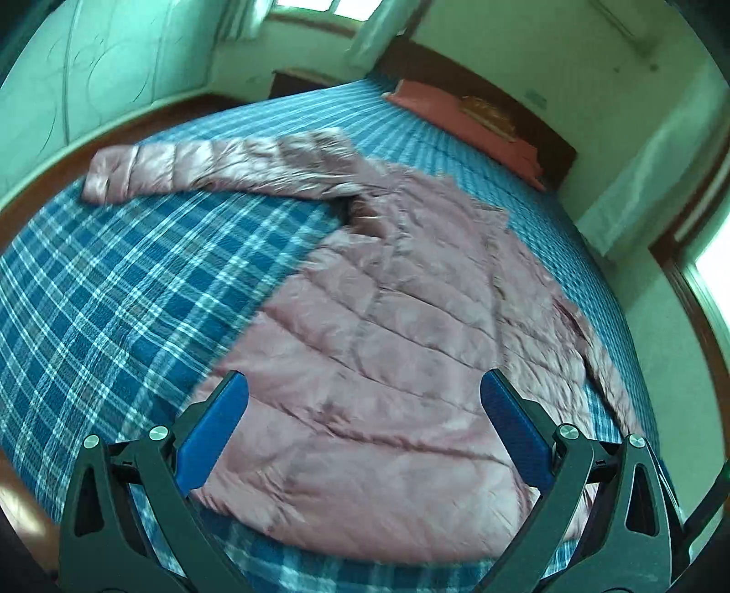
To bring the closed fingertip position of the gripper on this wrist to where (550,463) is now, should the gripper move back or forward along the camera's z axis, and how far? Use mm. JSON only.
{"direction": "back", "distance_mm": 76}

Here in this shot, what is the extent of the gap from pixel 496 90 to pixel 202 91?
219.9cm

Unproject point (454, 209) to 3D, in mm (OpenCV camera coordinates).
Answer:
(165, -154, 471)

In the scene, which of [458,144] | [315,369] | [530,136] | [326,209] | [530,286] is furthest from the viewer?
[530,136]

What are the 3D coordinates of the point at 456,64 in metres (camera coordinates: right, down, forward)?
(0.568, -1.404, 1.201)

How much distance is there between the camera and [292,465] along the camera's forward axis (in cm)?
14.3

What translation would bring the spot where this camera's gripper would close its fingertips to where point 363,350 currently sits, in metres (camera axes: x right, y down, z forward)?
(0.001, 0.011, 0.099)

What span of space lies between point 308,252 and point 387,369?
147mm

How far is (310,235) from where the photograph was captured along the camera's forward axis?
309 millimetres

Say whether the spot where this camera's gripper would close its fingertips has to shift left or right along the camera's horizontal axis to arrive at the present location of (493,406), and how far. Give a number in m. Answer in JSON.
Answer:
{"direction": "right", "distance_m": 0.051}

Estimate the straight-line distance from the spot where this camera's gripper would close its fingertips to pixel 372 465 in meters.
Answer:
0.083

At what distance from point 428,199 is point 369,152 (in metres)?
0.205

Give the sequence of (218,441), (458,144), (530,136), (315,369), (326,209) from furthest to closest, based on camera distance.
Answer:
(530,136)
(458,144)
(326,209)
(315,369)
(218,441)

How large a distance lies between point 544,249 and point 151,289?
0.817 meters

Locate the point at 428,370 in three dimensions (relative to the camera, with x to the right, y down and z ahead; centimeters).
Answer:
(5.9, 6.7, 24.2)

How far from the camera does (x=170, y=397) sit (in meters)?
0.157

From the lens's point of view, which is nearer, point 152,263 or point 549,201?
point 152,263

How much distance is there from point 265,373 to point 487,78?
197.2cm

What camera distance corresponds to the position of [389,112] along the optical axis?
0.963 m

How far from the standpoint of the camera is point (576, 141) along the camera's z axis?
128.7 centimetres

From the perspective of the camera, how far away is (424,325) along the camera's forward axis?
27.3 cm

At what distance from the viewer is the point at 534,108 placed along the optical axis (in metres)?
1.268

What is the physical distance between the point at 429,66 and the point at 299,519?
76.57 inches

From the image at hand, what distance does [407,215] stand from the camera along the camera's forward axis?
38.8 cm

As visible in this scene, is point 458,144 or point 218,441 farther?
point 458,144

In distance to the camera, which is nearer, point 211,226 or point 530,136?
point 211,226

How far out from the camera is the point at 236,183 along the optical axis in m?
0.305
